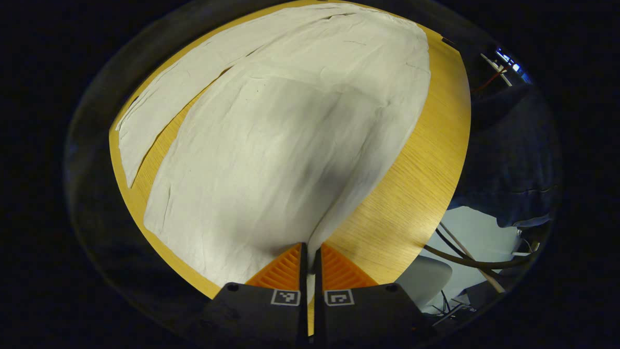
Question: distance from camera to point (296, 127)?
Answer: 5.7 inches

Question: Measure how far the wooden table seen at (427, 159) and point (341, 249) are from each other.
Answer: 5.1 inches

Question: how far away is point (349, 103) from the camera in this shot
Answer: 5.7 inches

